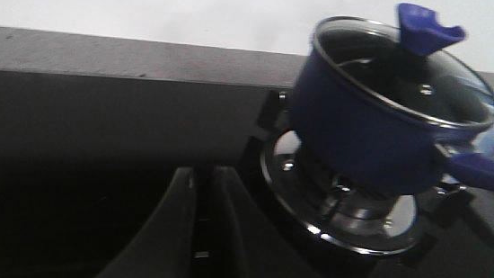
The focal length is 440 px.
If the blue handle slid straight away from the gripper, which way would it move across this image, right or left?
right

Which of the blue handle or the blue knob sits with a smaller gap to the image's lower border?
the blue handle

